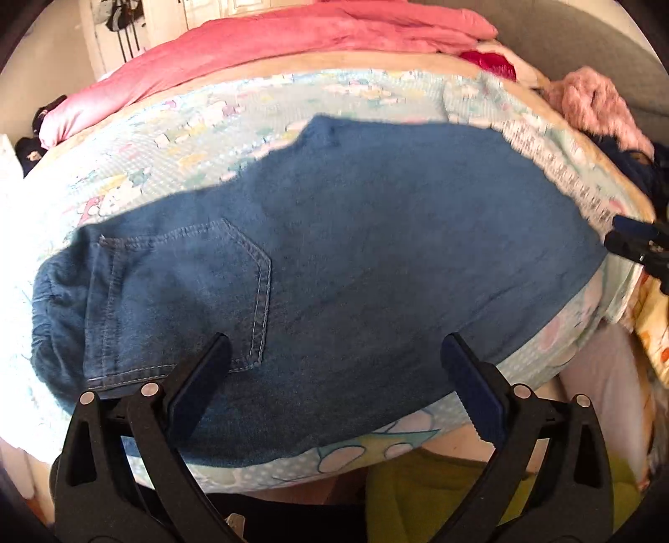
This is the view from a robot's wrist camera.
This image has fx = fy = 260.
Q1. What depth does the camera see the denim pants at column 335, row 251 at in inches?
A1. 5.7 inches

Q2. What's the distance to the surface at column 228, row 465 from the camera position in inches?
A2. 3.4 inches

Q3. Camera distance of the surface at column 244, row 191 in inches?
A3. 6.7 inches

Q4. Determine whether the back pocket at column 209, row 293 or the surface at column 177, row 142 is closer to the camera.
A4. the back pocket at column 209, row 293

Q5. I'm trying to tell which is farther from the camera, the surface at column 271, row 344 or the surface at column 457, row 186.
A5. the surface at column 457, row 186

Q6. How much distance separates the camera from the surface at column 395, row 271 in inches?
A6. 5.4 inches

